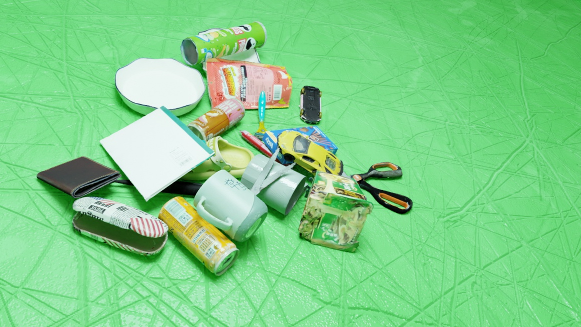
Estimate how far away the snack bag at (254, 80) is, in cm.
111.7
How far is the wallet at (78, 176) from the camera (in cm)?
81.4
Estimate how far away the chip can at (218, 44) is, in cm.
118.9
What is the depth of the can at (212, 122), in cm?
100.5
